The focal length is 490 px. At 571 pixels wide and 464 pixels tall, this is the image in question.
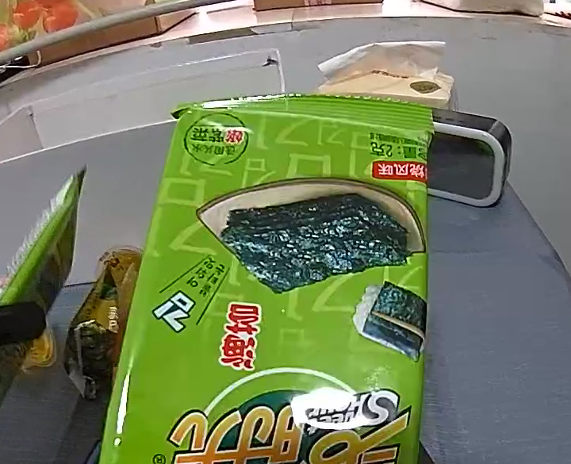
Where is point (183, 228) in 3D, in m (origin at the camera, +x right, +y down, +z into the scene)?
(-0.025, -0.001, 0.117)

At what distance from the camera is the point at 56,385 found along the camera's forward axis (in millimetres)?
282

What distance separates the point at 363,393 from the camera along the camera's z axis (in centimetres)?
9.8

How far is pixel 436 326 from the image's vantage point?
0.29 m

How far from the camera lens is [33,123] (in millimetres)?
505

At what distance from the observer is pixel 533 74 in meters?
0.62

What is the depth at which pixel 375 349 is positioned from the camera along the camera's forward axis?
0.336 feet

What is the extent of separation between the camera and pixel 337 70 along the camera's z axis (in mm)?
473

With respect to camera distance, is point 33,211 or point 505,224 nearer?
point 33,211

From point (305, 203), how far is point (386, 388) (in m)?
0.05

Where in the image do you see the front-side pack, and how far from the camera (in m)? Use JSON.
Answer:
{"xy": [276, 343], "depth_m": 0.104}

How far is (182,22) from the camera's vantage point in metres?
0.77

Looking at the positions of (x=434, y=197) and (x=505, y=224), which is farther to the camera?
(x=434, y=197)

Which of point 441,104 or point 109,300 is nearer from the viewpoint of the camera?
point 109,300

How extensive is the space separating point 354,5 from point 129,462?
78.7 cm

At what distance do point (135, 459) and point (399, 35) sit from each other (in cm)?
64.2

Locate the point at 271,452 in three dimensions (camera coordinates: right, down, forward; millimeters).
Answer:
(-2, 44, 92)

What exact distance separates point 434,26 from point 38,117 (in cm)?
51.2
